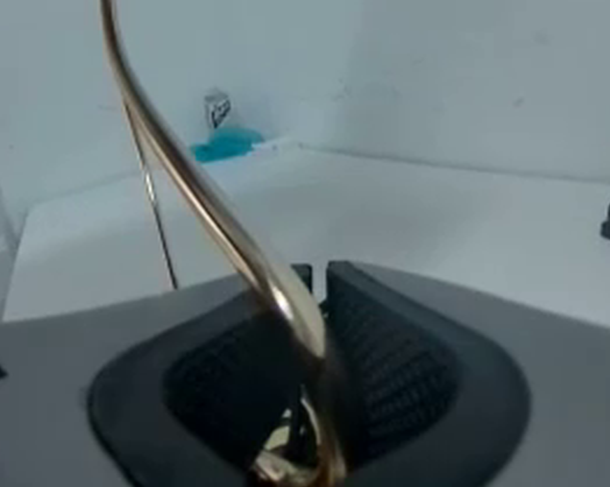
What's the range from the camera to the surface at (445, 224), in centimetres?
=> 38.1 cm
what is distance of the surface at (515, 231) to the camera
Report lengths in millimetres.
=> 332 mm
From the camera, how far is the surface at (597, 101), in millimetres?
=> 324 mm
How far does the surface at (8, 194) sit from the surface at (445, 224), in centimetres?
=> 86.3 cm
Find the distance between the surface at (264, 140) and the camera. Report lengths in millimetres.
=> 865 mm
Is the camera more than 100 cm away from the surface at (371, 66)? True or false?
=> False
